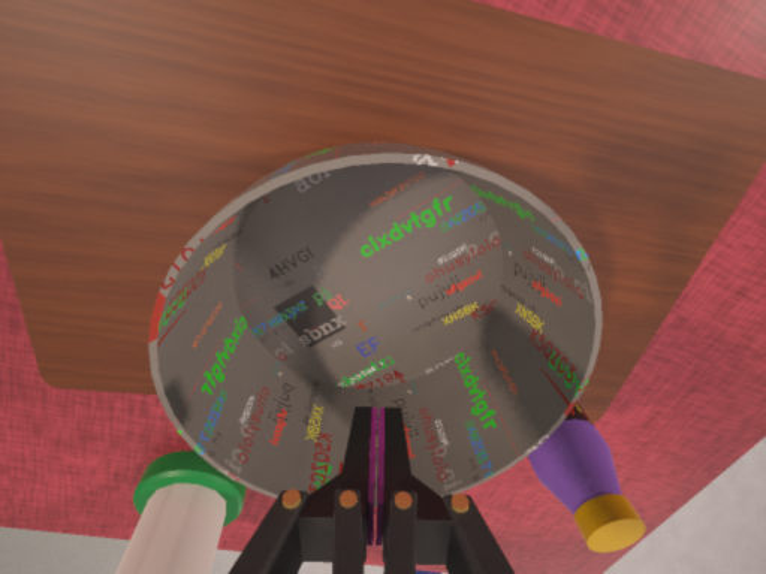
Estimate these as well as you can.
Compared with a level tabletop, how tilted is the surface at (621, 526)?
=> 1 degree
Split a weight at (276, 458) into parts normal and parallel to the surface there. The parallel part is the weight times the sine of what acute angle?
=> 86 degrees
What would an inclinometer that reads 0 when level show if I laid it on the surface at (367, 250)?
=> 0 degrees
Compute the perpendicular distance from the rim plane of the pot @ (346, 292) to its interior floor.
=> 9.0 centimetres
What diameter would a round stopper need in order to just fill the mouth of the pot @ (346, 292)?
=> 20.1 centimetres
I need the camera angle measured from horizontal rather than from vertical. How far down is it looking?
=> 60 degrees
